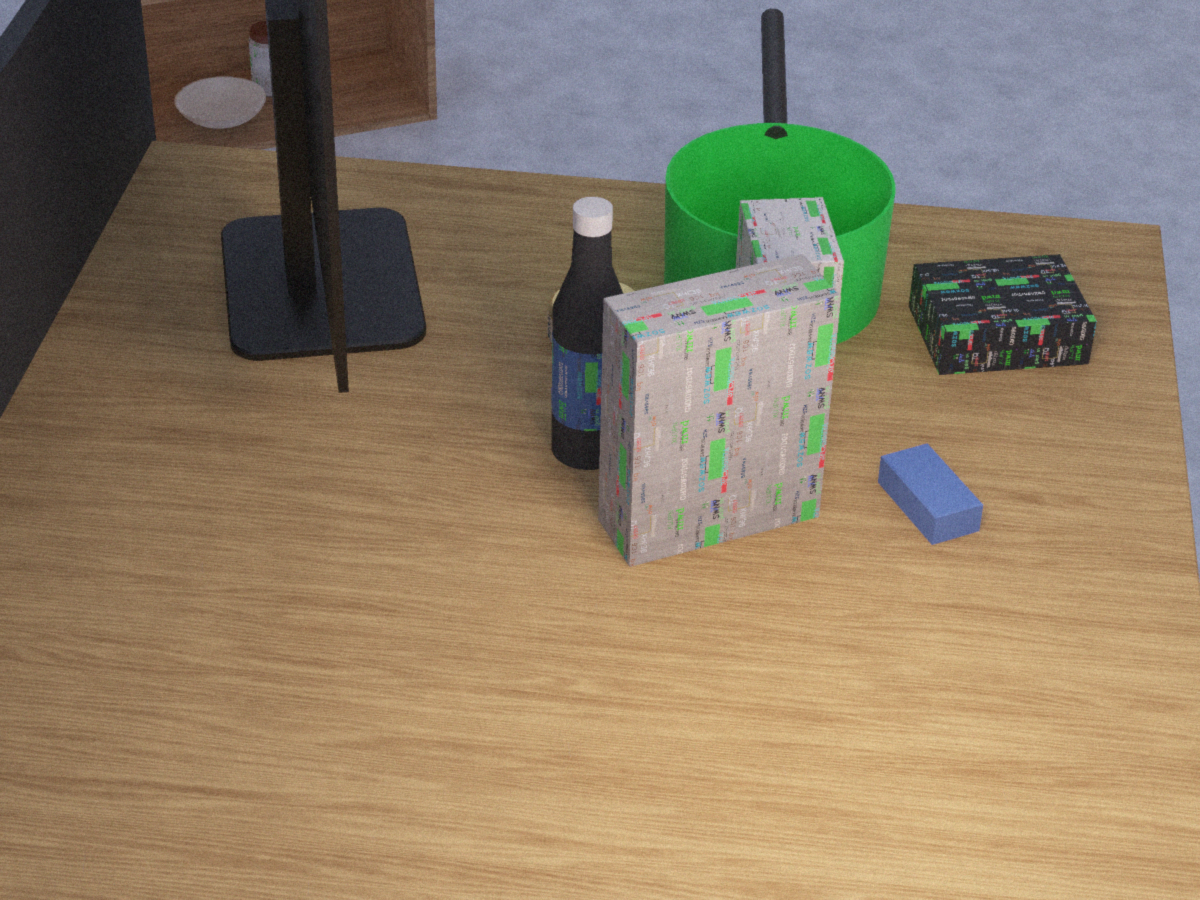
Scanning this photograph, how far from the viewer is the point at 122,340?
204.4cm

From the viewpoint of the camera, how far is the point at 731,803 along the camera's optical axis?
162.5cm

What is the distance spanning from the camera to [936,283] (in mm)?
2054

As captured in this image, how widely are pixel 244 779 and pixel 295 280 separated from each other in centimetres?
58.1

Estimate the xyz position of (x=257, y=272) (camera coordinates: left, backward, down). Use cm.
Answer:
(30.6, -211.4, -15.9)

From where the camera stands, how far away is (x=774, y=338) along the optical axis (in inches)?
68.50

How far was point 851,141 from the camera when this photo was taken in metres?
2.109

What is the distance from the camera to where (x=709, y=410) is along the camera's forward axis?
175.6cm

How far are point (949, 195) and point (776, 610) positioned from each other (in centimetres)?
208.9

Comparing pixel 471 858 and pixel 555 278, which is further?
pixel 555 278

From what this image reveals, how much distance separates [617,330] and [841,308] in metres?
0.372

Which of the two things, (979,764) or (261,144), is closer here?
(979,764)

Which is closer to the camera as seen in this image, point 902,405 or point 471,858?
point 471,858

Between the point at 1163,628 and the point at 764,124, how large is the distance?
62.0 centimetres

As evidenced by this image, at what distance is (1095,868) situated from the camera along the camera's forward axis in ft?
5.199

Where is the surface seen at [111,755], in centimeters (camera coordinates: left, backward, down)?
(34.1, -165.0, 21.3)

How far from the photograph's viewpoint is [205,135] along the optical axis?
12.586 feet
